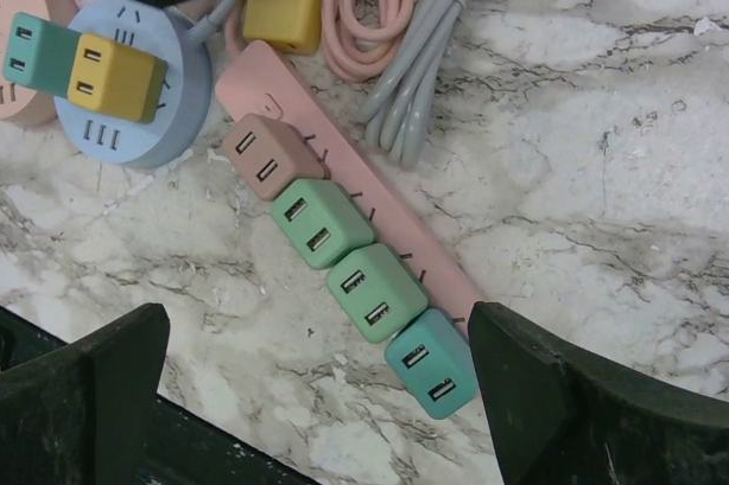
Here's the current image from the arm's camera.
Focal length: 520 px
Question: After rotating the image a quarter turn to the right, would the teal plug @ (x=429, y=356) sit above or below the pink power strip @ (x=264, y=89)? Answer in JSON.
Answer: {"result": "below"}

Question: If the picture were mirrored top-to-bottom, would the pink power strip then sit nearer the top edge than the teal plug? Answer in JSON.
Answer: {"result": "no"}

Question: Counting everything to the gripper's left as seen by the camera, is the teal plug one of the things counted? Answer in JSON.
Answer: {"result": "no"}

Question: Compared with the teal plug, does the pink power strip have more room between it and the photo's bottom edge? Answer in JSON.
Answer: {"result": "yes"}

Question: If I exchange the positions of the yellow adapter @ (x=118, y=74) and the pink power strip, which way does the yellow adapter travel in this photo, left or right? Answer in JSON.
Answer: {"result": "right"}

